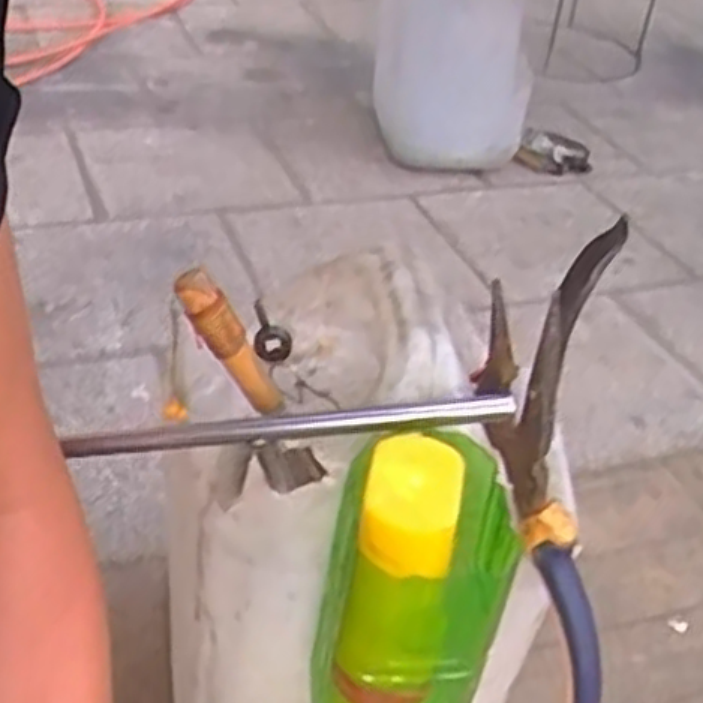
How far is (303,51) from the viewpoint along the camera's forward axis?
62.00 inches

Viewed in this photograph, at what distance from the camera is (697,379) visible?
0.957 metres

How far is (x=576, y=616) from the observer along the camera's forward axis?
0.385m

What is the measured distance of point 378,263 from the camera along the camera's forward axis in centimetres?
43.0

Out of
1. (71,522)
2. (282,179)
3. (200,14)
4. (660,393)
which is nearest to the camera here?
(71,522)

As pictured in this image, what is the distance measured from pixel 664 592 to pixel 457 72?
658mm

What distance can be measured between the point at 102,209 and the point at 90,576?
2.643ft

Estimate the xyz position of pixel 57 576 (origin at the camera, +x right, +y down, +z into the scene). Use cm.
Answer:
(-10.4, 7.9, 34.3)

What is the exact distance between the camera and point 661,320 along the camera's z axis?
1052 millimetres

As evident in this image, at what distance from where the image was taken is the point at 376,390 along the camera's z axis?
37.2cm

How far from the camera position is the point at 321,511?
38.2 centimetres

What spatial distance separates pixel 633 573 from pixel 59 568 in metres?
0.514

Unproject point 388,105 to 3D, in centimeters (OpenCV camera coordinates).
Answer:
(4.7, -31.2, 124.9)

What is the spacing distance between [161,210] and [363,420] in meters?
0.779

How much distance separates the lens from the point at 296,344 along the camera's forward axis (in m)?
0.470

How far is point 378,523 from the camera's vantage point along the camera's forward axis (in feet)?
0.998

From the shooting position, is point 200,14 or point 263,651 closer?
point 263,651

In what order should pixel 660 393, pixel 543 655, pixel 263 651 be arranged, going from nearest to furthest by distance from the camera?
pixel 263 651 < pixel 543 655 < pixel 660 393

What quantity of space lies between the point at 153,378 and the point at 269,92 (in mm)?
651

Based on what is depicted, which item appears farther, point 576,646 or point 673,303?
point 673,303

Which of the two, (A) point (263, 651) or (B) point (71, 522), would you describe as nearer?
(B) point (71, 522)

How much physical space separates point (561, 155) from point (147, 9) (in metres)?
0.768

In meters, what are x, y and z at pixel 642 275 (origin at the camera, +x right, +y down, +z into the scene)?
(0.330, -0.087, 1.139)
